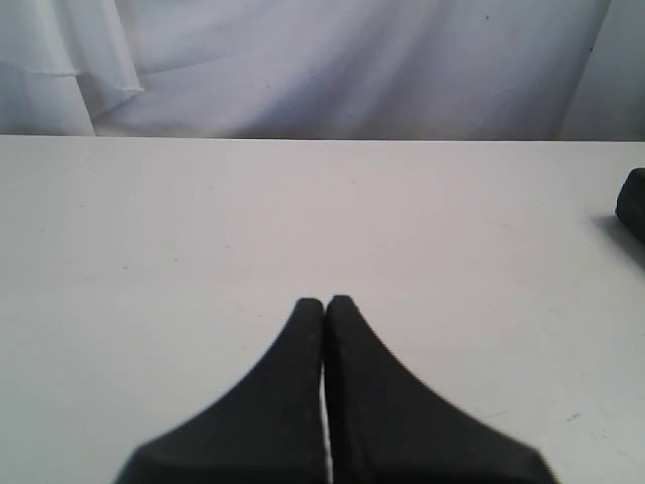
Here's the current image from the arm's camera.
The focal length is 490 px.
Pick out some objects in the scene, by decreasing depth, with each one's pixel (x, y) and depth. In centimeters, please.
- white curtain: [316, 69], 79.6 cm
- black object: [630, 209], 48.0 cm

